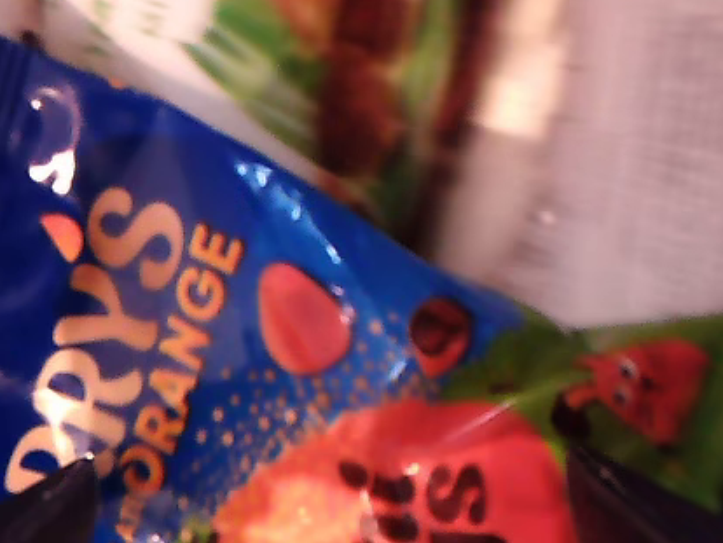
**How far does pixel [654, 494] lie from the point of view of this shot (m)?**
approx. 0.113 meters

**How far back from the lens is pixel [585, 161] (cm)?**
approx. 15.9 centimeters

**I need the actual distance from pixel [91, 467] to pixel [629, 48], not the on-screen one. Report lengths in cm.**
approx. 12.5 centimeters

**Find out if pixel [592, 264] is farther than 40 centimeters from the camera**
no

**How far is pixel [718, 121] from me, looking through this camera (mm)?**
approx. 154 millimeters

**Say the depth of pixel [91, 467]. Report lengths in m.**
approx. 0.126 meters

